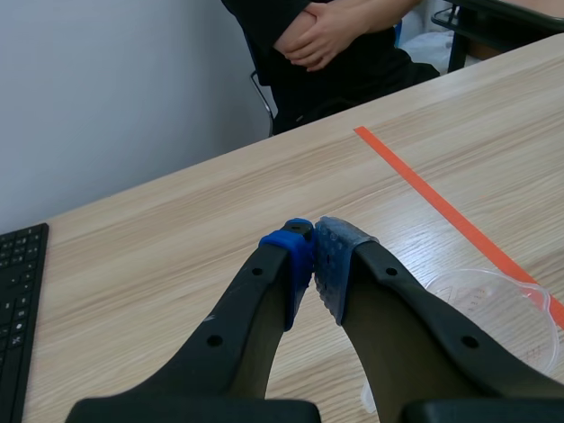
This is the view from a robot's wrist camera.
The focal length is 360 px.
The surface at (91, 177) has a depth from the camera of 722 millimeters.
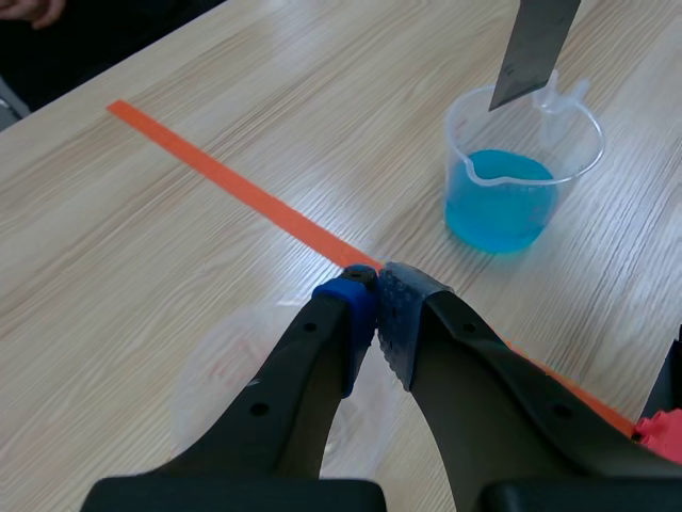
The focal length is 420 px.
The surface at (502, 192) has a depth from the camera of 250 millimeters.
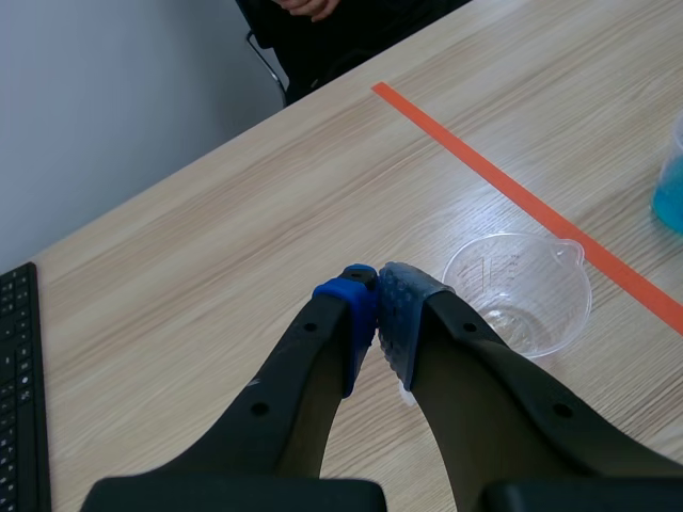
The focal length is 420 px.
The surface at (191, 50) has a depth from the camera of 905 millimeters.
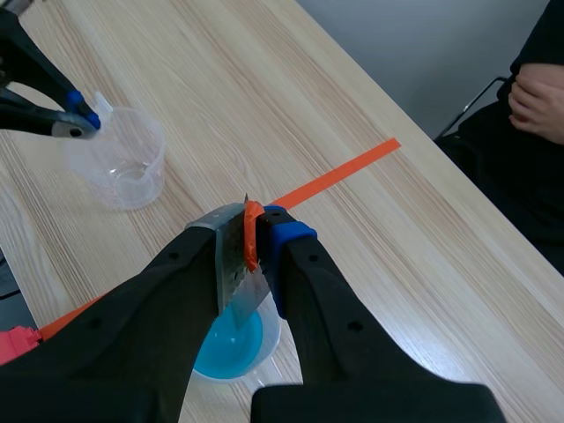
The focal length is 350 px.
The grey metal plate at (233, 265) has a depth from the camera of 115 millimeters.
